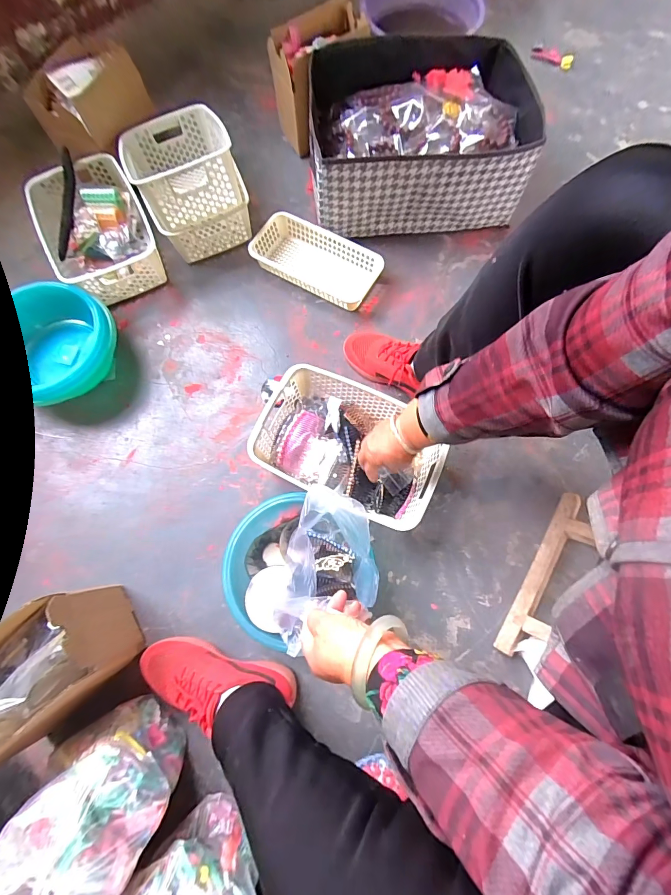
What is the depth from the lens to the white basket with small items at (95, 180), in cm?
78.7
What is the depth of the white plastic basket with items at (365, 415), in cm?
64.3
